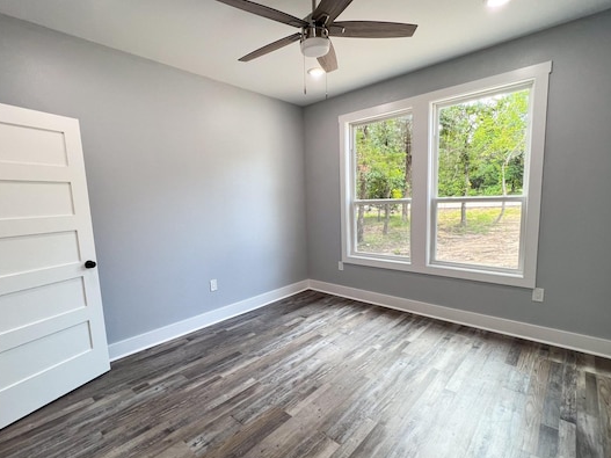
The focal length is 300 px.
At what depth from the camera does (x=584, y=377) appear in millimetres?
2176

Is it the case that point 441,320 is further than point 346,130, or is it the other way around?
point 346,130

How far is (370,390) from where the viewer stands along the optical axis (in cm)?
209

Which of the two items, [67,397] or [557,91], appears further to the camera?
[557,91]

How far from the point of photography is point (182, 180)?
9.96 ft

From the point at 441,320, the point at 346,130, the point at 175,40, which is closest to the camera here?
the point at 175,40

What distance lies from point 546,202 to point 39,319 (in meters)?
4.09

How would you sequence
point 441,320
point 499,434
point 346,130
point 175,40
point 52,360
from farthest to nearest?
point 346,130, point 441,320, point 175,40, point 52,360, point 499,434

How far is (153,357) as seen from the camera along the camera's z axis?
2596 mm

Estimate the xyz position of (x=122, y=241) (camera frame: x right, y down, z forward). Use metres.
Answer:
(-1.65, 0.12, 2.62)

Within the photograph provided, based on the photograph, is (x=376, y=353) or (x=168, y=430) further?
(x=376, y=353)

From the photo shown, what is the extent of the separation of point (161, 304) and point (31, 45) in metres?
2.28

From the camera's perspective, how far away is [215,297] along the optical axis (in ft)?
11.0

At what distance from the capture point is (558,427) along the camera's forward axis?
5.64 feet

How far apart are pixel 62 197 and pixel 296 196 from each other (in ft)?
9.06

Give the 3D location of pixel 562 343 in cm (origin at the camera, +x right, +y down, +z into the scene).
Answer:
(225, 101, 262)

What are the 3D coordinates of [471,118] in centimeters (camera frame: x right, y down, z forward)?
(166, -110, 308)

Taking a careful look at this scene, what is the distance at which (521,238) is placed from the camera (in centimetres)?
283

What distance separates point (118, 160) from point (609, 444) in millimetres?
3860

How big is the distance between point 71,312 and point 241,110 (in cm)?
267

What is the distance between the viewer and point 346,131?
12.9 ft

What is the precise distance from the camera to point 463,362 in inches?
95.1

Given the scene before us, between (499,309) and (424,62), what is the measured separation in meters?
2.57
